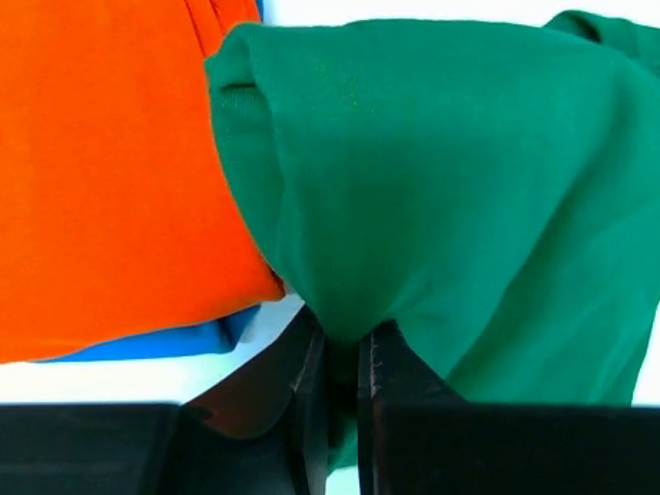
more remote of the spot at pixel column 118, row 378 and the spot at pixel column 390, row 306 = The spot at pixel column 118, row 378
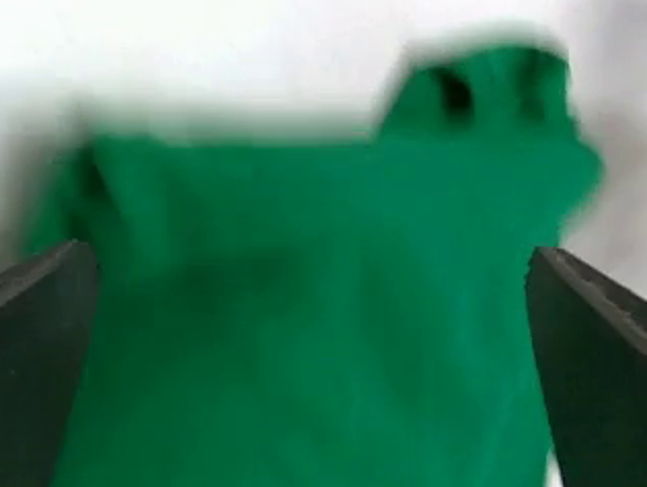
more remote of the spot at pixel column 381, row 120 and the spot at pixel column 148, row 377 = The spot at pixel column 381, row 120
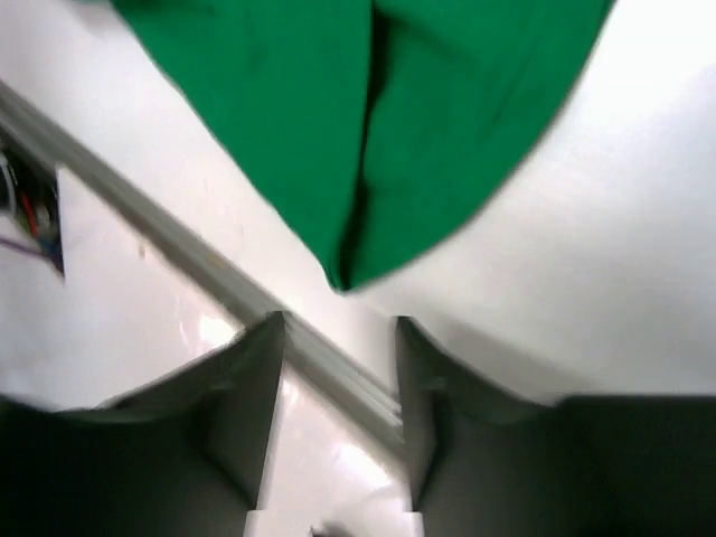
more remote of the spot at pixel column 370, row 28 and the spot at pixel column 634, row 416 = The spot at pixel column 370, row 28
